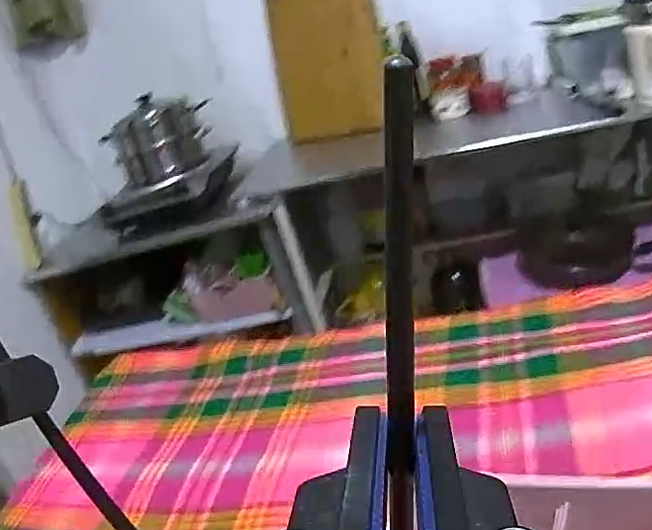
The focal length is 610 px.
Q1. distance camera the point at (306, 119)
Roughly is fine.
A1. 66 inches

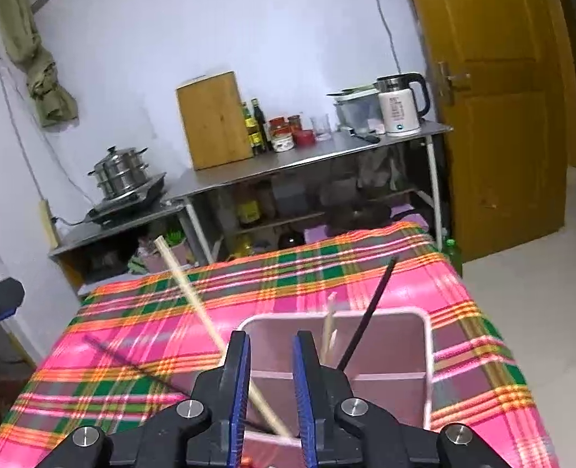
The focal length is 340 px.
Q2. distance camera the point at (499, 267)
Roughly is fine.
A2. 58 inches

